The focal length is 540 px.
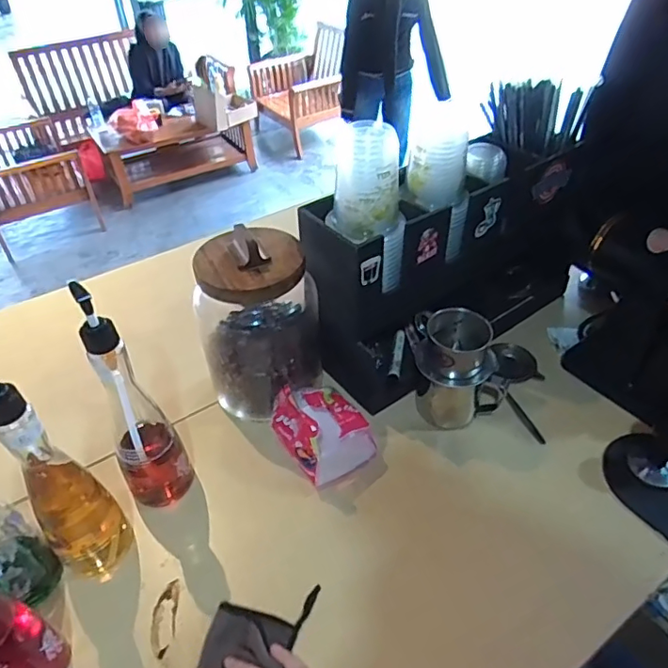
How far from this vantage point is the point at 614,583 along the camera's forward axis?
561mm

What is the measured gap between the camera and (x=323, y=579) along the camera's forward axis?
0.564 metres

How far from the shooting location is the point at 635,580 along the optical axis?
22.05 inches

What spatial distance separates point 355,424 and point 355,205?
243 millimetres

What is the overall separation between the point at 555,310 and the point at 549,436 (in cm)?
24.1

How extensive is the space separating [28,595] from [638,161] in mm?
848

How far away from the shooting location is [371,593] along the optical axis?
1.843ft

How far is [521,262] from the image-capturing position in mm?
913

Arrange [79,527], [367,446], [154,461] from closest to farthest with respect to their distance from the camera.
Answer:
1. [79,527]
2. [154,461]
3. [367,446]

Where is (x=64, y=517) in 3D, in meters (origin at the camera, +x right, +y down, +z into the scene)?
(-0.251, 0.171, 0.504)

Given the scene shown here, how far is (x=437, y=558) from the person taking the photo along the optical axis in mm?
585

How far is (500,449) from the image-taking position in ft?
2.178

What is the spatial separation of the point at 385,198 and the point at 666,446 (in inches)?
16.17

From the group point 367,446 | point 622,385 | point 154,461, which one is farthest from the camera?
point 622,385

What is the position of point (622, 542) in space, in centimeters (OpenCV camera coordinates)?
(31.1, 22.5, 58.4)

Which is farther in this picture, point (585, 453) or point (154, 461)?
point (585, 453)

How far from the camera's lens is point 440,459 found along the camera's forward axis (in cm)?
65.8

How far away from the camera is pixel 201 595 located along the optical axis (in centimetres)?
55.1

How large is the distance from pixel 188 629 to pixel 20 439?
0.243 metres

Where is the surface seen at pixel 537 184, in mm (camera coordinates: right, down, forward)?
(274, -200, 728)

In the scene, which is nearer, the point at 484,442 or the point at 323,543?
the point at 323,543

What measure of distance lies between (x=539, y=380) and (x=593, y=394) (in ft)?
0.231

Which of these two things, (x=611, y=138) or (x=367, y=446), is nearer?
(x=367, y=446)
